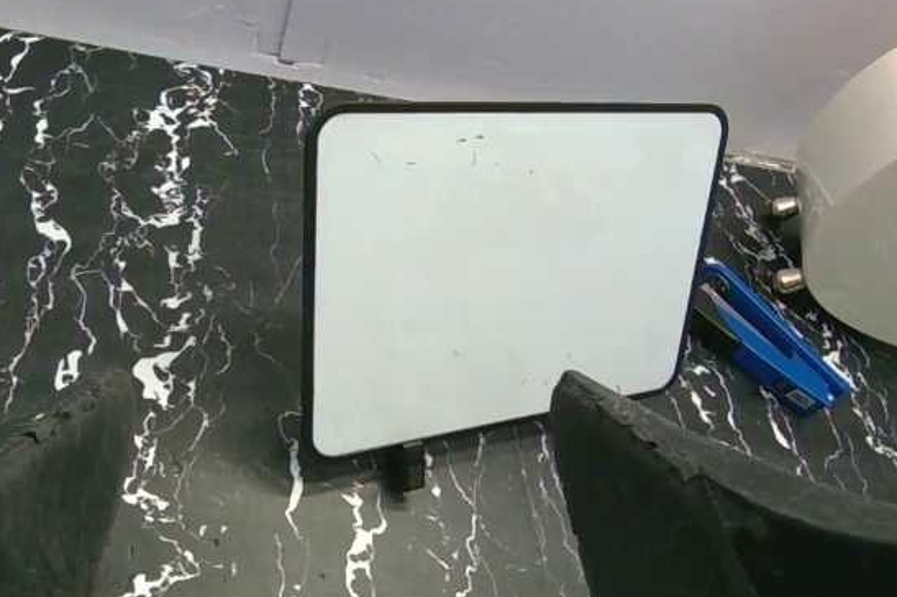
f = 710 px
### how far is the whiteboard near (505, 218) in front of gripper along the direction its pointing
0.223 metres.

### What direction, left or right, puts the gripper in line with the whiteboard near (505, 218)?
Right.

